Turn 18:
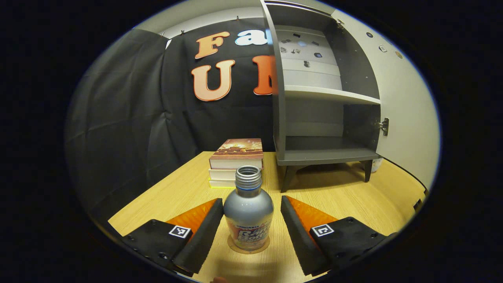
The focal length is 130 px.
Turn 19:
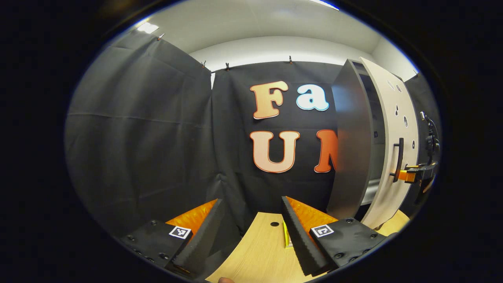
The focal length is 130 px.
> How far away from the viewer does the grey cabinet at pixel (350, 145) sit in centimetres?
42.6
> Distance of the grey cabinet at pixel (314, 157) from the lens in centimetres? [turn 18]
30.3
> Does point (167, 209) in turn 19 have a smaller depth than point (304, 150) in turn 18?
No
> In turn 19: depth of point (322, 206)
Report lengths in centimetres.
69.5
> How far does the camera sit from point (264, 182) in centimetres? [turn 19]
89.2
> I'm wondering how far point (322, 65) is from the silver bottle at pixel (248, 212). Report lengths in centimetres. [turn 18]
72.8
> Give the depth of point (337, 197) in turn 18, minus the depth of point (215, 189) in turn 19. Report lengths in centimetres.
-54.7
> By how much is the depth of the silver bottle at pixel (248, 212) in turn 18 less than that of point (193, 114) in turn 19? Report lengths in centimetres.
61.6
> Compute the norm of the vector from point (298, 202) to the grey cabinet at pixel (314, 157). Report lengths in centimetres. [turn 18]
21.9
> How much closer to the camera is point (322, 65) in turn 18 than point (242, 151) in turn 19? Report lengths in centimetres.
49.9
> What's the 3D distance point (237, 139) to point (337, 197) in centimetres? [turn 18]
50.1
